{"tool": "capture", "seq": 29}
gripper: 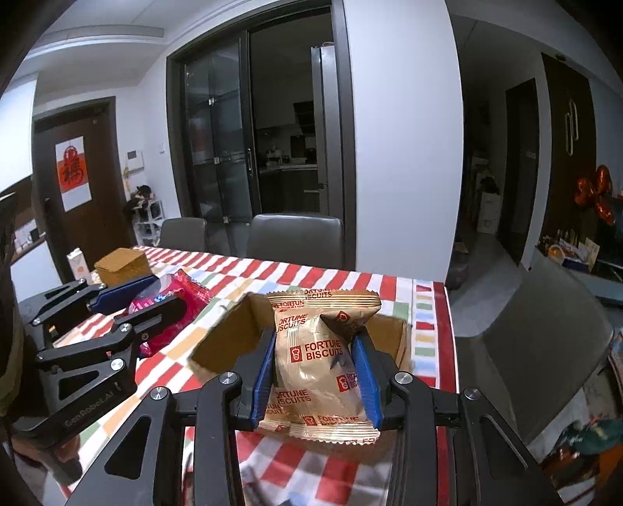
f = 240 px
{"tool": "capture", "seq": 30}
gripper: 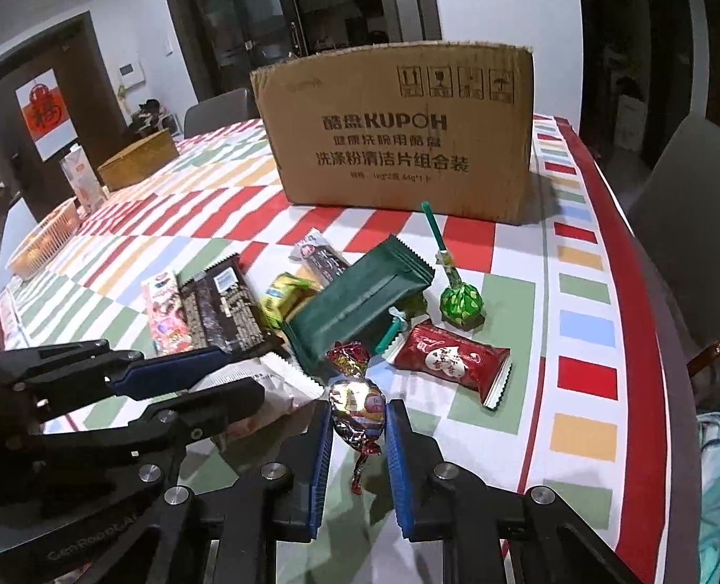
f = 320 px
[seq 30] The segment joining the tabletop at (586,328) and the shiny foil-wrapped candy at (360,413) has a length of 0.156 meters.
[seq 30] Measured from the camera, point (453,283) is 0.177 meters away.
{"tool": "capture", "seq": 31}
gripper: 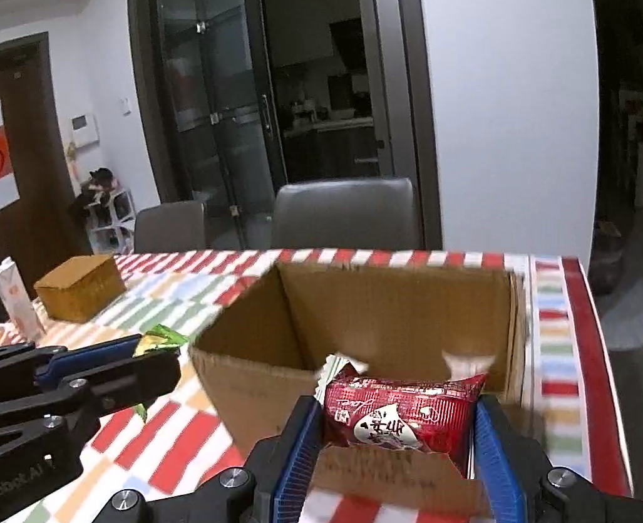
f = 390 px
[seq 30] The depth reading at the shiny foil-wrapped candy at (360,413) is 0.112 meters.
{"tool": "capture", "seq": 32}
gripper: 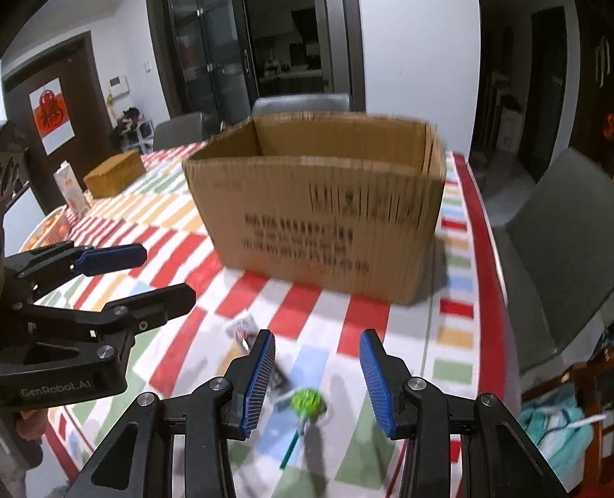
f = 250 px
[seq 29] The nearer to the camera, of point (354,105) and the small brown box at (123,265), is the small brown box at (123,265).
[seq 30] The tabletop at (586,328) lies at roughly 0.169 meters from the camera.
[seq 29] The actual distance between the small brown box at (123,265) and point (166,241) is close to 0.405 meters.
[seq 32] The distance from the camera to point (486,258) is 0.276 meters.
